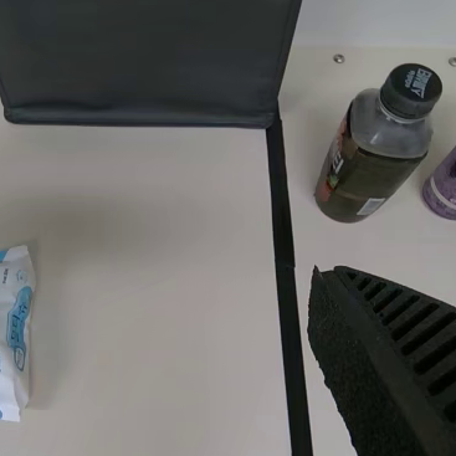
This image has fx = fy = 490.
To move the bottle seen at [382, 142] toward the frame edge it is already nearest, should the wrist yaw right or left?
Left.

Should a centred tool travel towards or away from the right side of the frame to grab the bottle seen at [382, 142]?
Towards.

